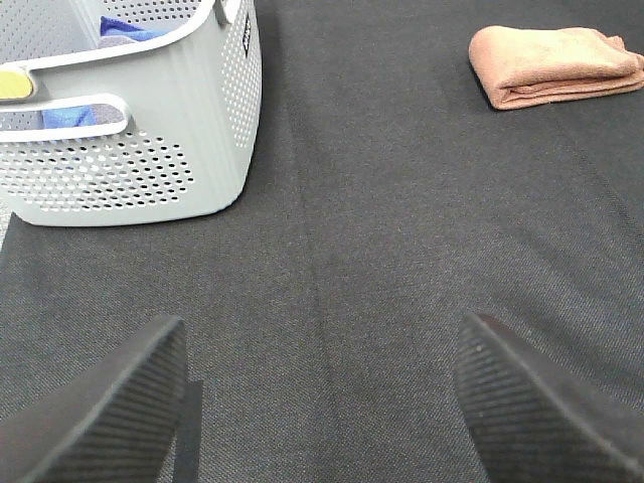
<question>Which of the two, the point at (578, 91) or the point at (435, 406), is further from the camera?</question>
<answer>The point at (578, 91).</answer>
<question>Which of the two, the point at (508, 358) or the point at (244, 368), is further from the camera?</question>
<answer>The point at (244, 368).</answer>
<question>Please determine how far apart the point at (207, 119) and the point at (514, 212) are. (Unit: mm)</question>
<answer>282mm.</answer>
